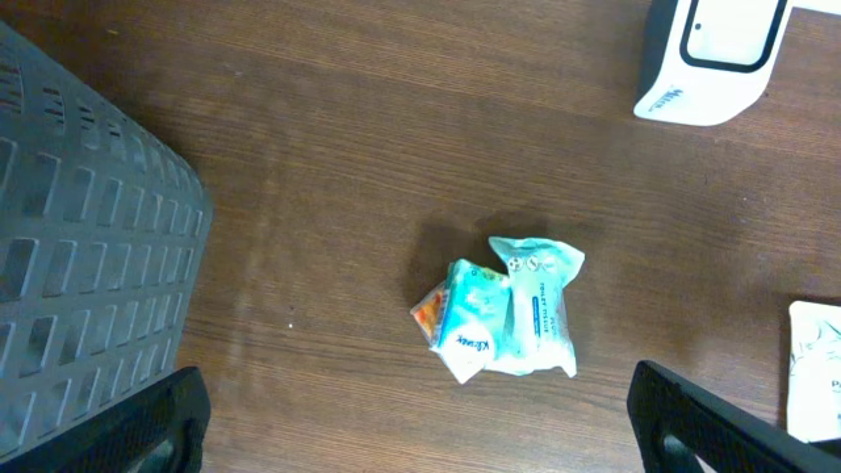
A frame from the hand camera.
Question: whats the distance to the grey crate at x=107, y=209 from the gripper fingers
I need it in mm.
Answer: ~223mm.

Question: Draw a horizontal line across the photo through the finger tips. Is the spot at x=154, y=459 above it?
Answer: No.

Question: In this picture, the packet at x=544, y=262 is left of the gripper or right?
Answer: Right.

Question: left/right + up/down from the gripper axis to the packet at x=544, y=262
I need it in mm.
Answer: Right: 102mm, down: 101mm.

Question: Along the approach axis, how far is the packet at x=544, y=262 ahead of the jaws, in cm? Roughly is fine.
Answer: ~24cm.

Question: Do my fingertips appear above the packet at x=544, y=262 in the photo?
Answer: No.

